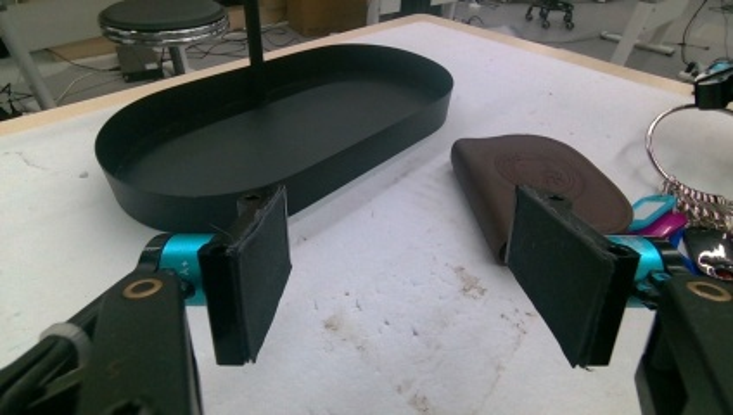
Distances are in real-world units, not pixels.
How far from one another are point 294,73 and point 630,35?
256.4 centimetres

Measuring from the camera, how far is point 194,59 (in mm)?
2050

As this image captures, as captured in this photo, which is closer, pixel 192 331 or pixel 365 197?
pixel 192 331

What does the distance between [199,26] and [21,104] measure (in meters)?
1.105

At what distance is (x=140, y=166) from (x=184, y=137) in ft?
0.141

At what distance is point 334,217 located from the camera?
0.235 metres

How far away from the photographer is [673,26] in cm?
273.2

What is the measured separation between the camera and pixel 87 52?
197.8 cm

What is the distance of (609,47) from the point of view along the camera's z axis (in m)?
2.633

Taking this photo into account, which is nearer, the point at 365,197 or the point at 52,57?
the point at 365,197

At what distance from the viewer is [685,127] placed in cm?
35.8

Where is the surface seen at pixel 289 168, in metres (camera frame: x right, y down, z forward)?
(-0.056, -0.028, 0.270)

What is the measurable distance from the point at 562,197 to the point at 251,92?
0.994ft

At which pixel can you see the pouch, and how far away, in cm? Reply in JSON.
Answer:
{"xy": [545, 177], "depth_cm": 23.4}

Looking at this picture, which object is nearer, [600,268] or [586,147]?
[600,268]

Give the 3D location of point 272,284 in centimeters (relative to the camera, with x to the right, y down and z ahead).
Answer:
(-2.4, 1.9, 9.4)

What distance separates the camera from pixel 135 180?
0.252 meters

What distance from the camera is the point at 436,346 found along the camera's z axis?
0.172m
